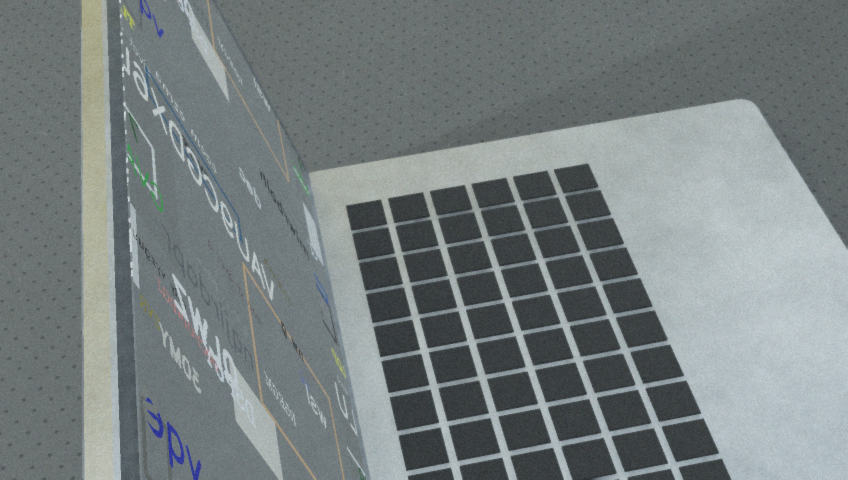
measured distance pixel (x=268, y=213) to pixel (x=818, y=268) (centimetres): 23
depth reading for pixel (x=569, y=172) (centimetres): 60
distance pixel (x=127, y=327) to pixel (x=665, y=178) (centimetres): 35
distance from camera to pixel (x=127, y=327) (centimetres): 29
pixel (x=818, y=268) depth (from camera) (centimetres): 54
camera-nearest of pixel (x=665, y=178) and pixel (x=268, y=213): pixel (x=268, y=213)
